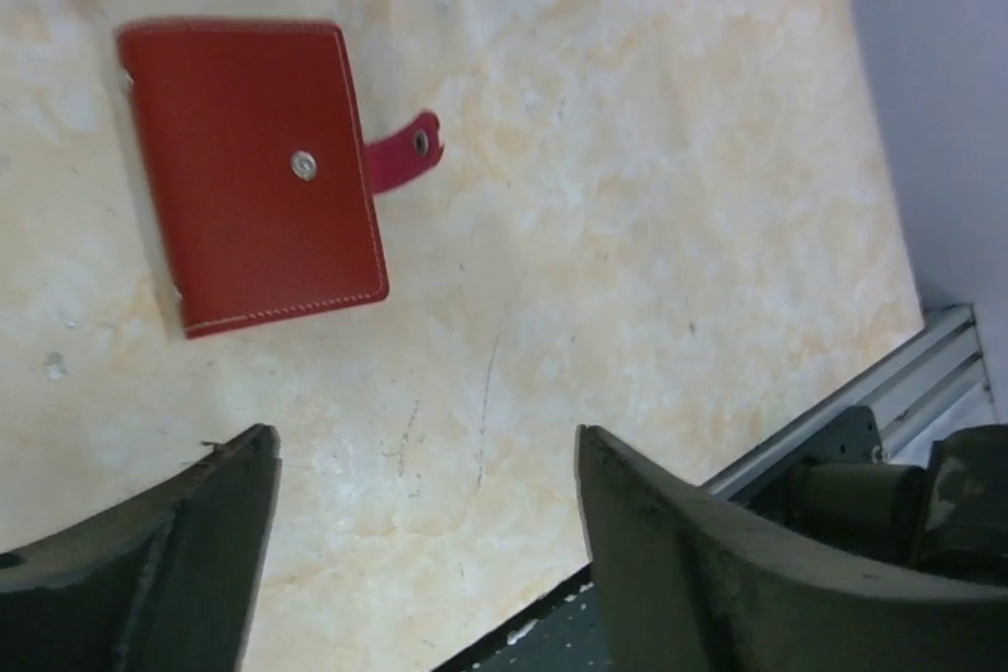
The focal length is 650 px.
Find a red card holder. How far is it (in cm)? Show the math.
Pixel: (266, 175)
Opposite edges: (150, 182), (438, 126)
Size in pixels = √((438 − 150)² + (182 − 126)²) = 293 px
Real size ≈ 10.2 cm
Distance = focal length × real size ÷ size in pixels = 650 × 10.2 ÷ 293 = 22.6 cm
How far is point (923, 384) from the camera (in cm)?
50.7
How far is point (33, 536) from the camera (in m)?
0.200
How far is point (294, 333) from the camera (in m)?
0.248
